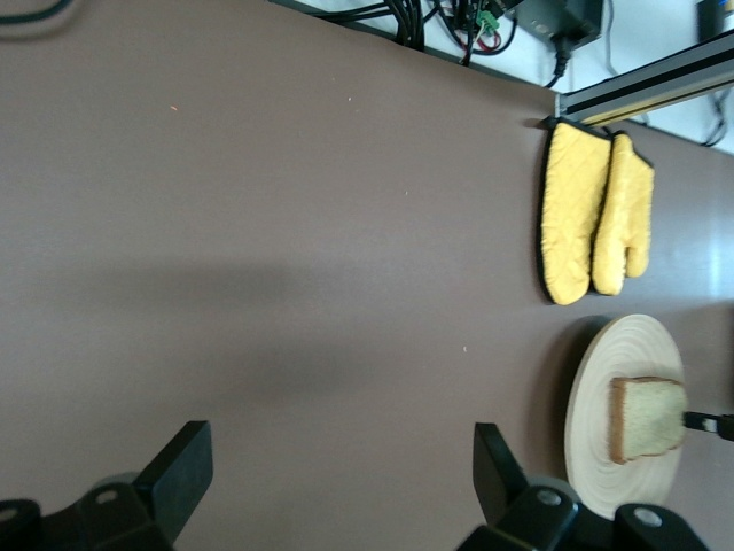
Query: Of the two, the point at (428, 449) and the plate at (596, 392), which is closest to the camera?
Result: That would be the point at (428, 449).
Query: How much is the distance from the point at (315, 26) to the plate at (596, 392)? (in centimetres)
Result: Around 56.1 centimetres, point to point.
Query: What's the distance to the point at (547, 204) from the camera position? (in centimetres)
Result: The depth is 54.4 centimetres.
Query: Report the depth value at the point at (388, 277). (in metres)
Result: Estimated at 0.432 metres.
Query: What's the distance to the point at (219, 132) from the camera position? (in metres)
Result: Roughly 0.346 metres.
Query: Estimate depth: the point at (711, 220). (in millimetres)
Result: About 849 millimetres from the camera.
